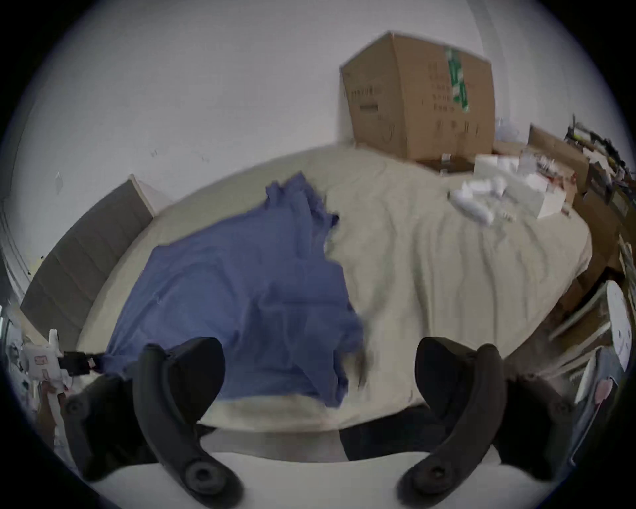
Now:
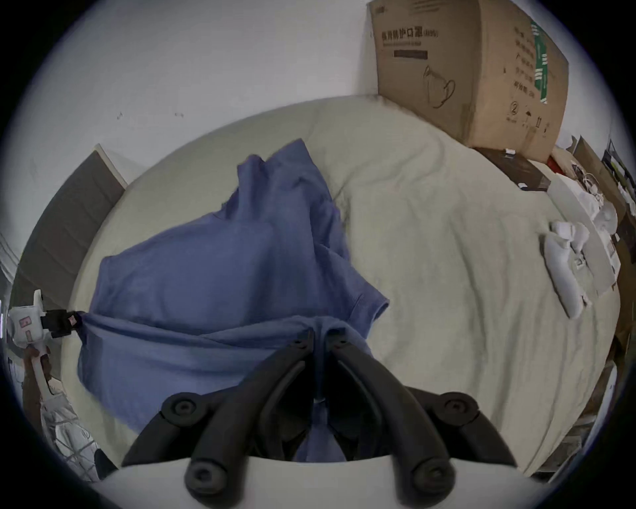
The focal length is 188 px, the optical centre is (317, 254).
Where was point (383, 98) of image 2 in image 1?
[357, 142]
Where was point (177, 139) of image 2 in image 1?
[202, 177]
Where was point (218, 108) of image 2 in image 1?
[237, 155]
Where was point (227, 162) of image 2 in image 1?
[255, 188]
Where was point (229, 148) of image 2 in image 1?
[252, 182]
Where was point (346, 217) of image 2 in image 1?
[324, 200]
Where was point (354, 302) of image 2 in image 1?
[326, 219]
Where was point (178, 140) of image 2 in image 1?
[203, 178]
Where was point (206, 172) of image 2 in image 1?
[240, 194]
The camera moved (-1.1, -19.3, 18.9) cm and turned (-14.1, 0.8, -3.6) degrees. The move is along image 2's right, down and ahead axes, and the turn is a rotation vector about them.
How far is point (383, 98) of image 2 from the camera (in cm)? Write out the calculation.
In image 1: (357, 142)
Lens distortion: too large to triangulate
Estimated depth ≈ 57.8 cm
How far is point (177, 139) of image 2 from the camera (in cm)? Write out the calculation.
In image 1: (202, 177)
Lens distortion: too large to triangulate
Estimated depth ≈ 65.8 cm
